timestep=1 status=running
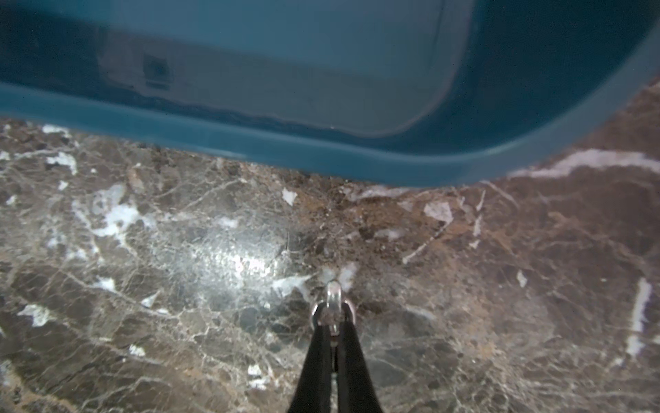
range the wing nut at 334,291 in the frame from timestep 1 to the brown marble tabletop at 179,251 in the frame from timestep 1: 8 centimetres
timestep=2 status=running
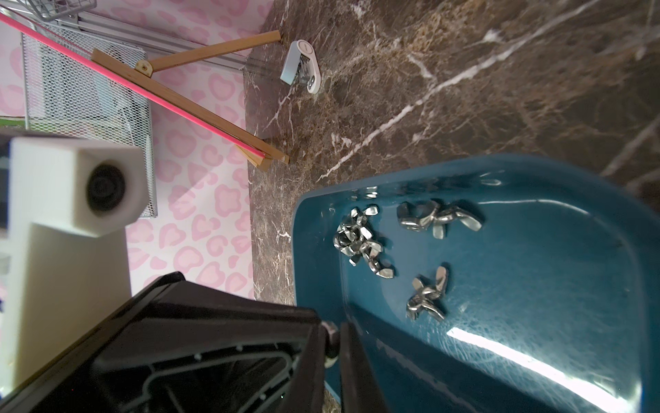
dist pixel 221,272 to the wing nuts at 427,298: 67 centimetres
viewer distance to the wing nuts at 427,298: 18 centimetres
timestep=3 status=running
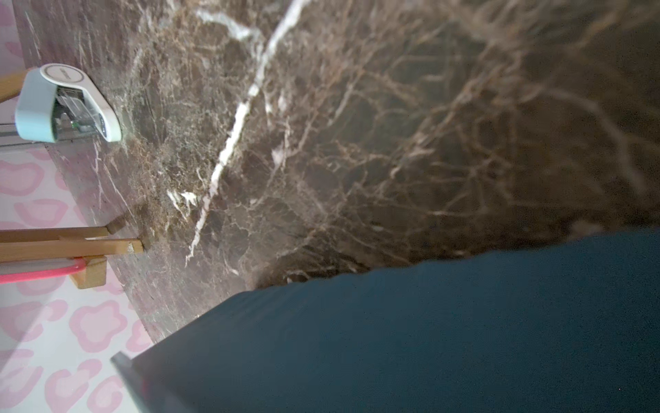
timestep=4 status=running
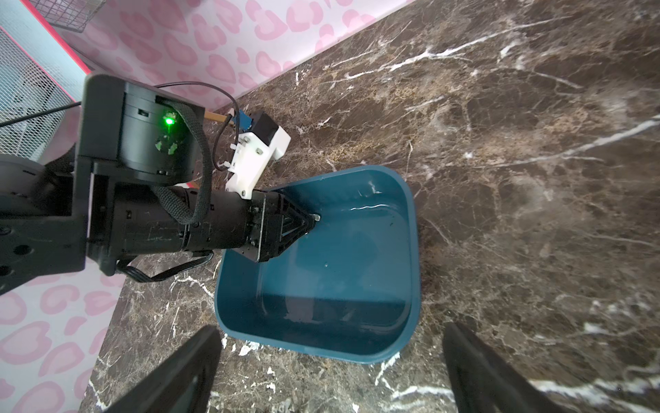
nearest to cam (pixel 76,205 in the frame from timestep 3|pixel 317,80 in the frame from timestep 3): pixel 317,80 in the frame from timestep 3
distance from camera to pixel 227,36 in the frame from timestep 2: 59 centimetres
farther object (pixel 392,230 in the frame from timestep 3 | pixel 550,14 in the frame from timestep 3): pixel 392,230 in the frame from timestep 3
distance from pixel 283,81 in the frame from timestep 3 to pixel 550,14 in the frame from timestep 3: 7 centimetres
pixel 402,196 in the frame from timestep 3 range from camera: 7 centimetres
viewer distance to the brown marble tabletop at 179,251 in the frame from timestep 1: 12 centimetres
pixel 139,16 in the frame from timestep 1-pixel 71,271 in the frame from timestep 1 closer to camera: pixel 139,16 in the frame from timestep 1
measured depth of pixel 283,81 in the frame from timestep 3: 8 centimetres
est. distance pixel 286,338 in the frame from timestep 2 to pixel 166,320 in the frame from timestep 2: 5 centimetres
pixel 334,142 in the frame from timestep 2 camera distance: 29 centimetres
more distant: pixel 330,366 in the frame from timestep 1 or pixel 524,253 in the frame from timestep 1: pixel 524,253 in the frame from timestep 1
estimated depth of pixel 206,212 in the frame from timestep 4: 19 centimetres
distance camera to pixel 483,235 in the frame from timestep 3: 6 centimetres
